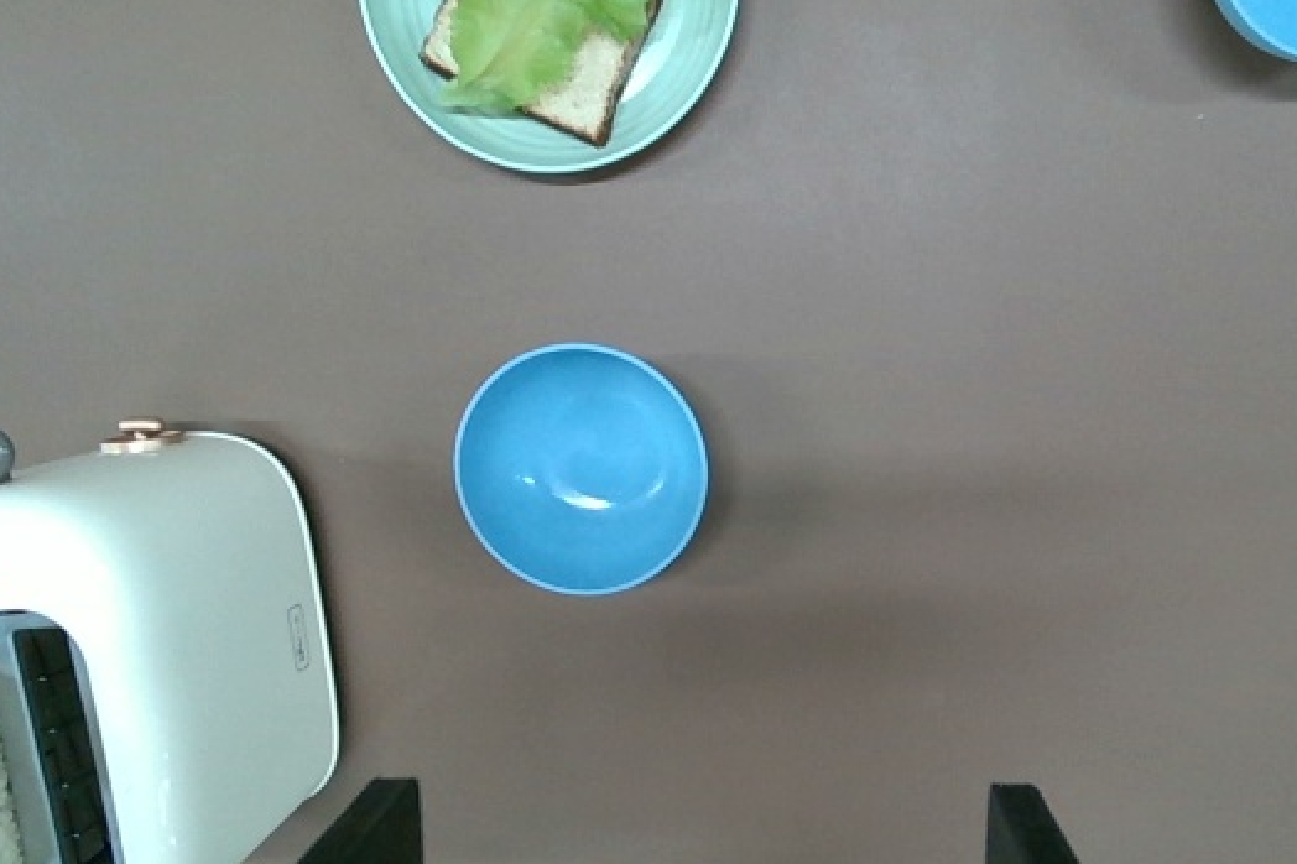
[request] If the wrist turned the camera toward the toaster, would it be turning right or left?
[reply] left
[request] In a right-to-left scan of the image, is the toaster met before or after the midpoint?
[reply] after
